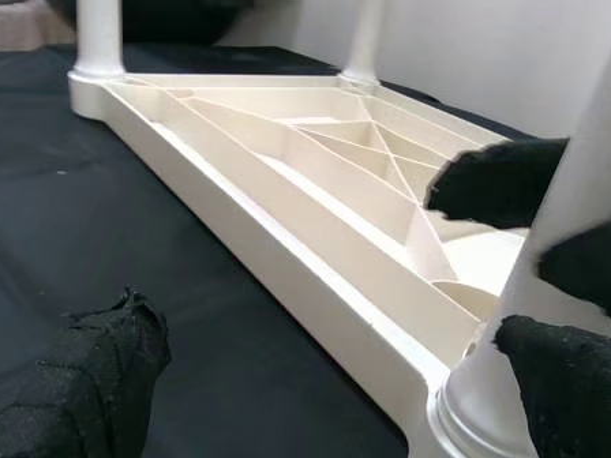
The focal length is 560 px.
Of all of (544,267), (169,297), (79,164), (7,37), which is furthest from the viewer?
(7,37)

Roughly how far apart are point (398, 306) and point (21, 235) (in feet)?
0.672

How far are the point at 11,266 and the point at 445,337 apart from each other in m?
0.209

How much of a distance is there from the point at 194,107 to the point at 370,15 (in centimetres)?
25.5

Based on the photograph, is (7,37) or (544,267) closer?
(544,267)

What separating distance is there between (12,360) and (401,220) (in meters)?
0.235

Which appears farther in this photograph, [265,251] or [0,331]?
[265,251]

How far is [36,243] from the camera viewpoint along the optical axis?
293 mm

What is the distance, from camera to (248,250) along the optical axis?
295mm

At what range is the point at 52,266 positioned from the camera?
276mm

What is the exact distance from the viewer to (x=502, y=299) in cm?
15.5

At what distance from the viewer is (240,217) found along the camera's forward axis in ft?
0.975

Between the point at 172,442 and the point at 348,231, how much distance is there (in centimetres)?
12.5

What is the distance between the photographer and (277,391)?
0.220 meters

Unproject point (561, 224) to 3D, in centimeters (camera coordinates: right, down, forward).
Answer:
(6.4, -0.1, 14.0)

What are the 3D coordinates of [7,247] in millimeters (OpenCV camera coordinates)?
(-155, 10, 285)

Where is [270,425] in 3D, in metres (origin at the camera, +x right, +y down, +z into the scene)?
(-0.013, 0.074, 0.204)

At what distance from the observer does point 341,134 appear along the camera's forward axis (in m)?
0.509

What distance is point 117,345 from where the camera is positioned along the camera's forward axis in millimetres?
81

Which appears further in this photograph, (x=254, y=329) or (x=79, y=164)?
(x=79, y=164)

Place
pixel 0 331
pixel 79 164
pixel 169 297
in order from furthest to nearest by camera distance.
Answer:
1. pixel 79 164
2. pixel 169 297
3. pixel 0 331

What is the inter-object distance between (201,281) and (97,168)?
0.508 ft

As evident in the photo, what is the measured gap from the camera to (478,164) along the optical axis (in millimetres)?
184
